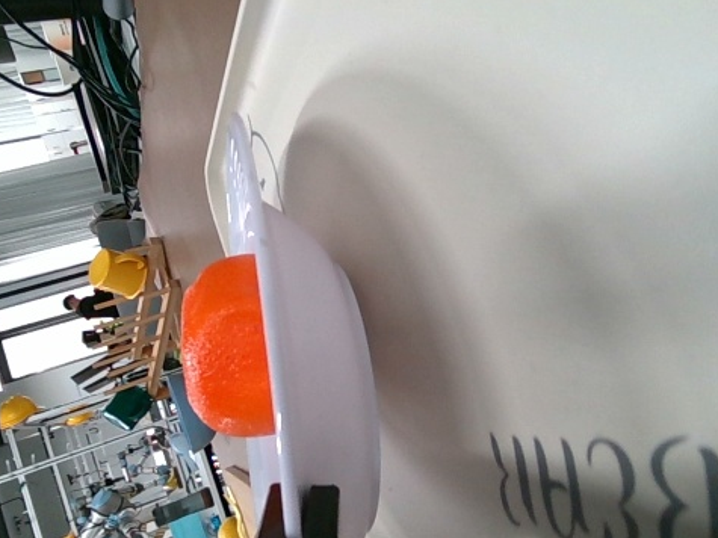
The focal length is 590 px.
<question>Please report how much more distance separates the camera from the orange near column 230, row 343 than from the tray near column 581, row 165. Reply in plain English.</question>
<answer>by 90 mm</answer>
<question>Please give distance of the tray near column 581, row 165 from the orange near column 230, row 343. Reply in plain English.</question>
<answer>Somewhere around 135 mm.</answer>
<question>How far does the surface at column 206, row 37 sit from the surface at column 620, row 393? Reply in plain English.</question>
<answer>~328 mm</answer>
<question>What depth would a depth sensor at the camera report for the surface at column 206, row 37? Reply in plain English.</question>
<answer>It's about 362 mm away.</answer>
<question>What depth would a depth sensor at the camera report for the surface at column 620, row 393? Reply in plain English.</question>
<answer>Maybe 123 mm.</answer>
